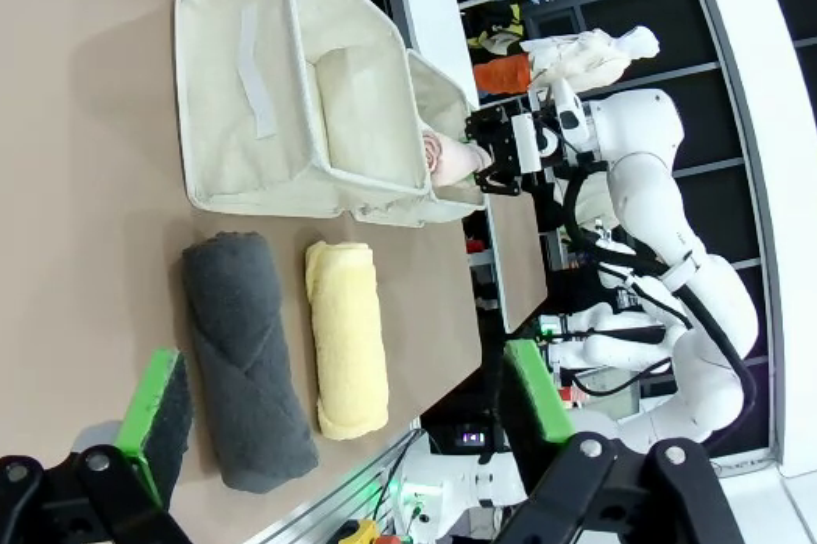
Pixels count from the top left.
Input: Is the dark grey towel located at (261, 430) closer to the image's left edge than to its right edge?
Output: yes
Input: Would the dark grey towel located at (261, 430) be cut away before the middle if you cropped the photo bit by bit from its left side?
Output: yes
